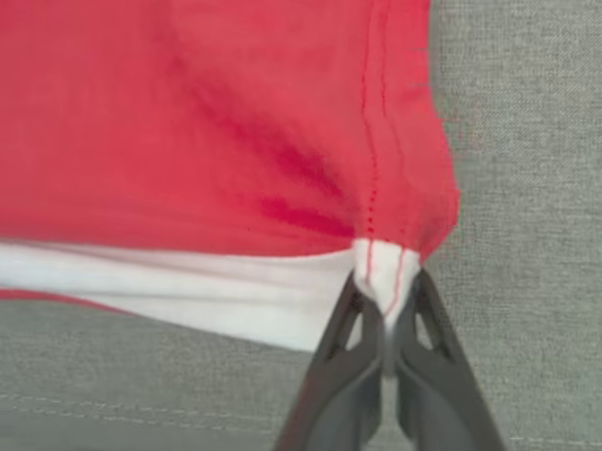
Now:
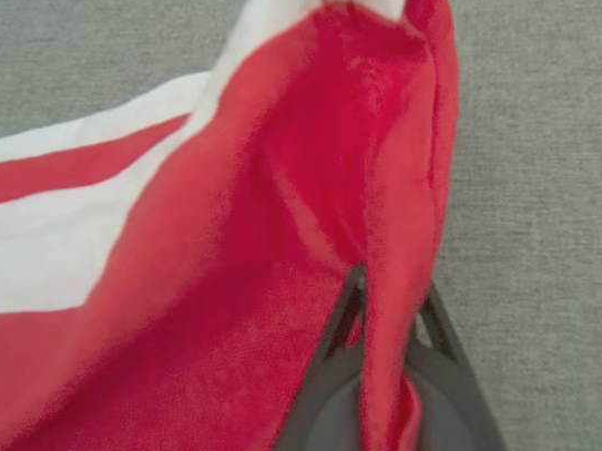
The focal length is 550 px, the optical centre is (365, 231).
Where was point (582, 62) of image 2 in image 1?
out of view
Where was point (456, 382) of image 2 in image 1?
on the gripper
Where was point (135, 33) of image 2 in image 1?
out of view
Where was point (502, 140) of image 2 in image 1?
out of view
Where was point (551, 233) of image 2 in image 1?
out of view
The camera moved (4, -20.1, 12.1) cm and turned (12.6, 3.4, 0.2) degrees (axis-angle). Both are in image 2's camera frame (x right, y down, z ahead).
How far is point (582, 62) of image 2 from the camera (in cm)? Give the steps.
Same point in image 1: out of view, so can't triangulate
Depth ≈ 16.0 cm
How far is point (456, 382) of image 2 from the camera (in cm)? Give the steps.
Same point in image 1: it moves with the camera, so can't triangulate
Depth ≈ 7.6 cm
